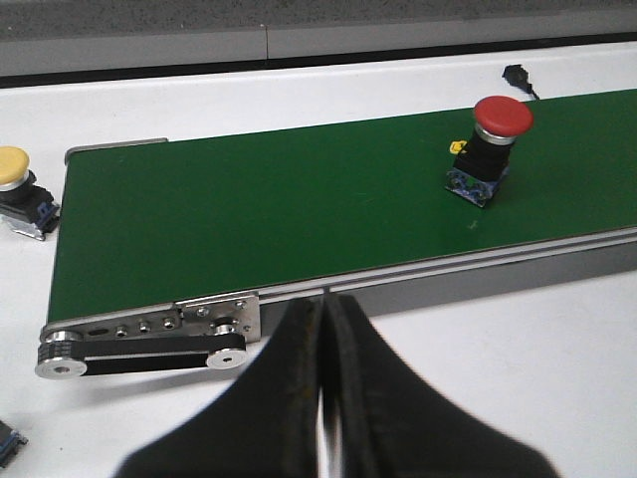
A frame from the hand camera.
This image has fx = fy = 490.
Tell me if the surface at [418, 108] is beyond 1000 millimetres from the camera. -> No
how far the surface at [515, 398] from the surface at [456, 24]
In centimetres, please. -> They're about 43 centimetres apart.
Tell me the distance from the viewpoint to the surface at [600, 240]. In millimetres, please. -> Approximately 369 millimetres.
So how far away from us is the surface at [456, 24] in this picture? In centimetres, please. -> Depth: 59 centimetres.
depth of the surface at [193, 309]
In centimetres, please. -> I'd estimate 31 centimetres.
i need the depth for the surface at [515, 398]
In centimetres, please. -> The camera is 35 centimetres from the surface at [515, 398].
